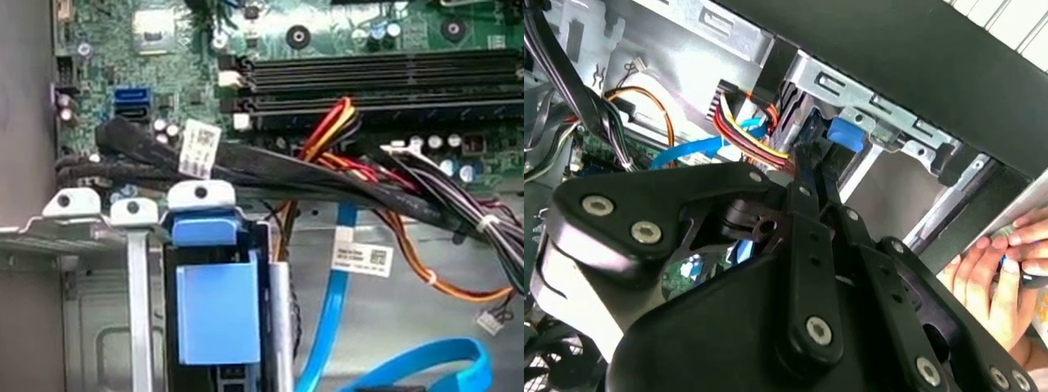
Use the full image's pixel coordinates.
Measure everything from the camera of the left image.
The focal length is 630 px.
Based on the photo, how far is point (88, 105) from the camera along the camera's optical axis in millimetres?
307

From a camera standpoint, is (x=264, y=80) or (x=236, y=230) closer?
(x=236, y=230)

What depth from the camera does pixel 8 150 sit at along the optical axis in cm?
24.2

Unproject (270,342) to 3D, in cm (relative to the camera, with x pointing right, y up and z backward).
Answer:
(0.2, -4.1, -17.1)

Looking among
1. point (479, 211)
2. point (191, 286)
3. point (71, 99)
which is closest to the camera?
point (191, 286)

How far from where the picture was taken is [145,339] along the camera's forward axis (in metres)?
0.160

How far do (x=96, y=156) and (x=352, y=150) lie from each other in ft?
0.387

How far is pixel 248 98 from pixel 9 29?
0.111 metres

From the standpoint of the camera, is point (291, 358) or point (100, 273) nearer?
point (291, 358)

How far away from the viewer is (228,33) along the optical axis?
0.316 m

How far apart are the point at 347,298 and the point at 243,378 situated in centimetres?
16.3

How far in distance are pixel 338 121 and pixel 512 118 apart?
0.116m

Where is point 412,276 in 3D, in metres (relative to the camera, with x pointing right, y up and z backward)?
(0.076, -0.041, -0.321)

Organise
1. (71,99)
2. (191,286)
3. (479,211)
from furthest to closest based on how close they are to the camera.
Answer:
(71,99) → (479,211) → (191,286)

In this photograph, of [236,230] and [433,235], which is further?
[433,235]

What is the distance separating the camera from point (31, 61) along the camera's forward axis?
0.914ft

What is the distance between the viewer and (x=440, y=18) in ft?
1.050

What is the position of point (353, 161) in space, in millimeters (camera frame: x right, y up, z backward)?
(38, 14, -267)

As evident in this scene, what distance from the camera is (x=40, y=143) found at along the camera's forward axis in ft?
0.920

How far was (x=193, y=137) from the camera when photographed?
23.0 centimetres

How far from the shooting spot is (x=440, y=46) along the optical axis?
12.53 inches

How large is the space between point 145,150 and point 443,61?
0.154 m

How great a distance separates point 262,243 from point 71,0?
0.201m
